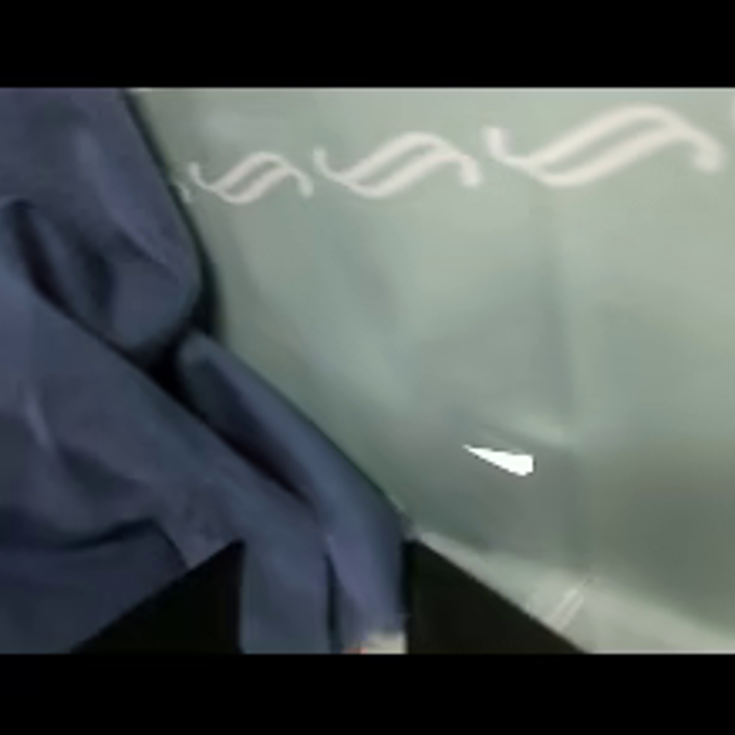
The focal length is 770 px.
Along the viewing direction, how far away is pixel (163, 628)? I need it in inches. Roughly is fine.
5 in
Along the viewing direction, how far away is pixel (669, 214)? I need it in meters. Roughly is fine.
0.11 m
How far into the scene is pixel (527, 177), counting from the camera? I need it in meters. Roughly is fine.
0.12 m
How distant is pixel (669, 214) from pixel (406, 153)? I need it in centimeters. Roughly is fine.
4 cm
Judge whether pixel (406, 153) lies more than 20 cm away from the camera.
no
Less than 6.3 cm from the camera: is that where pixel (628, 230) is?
no
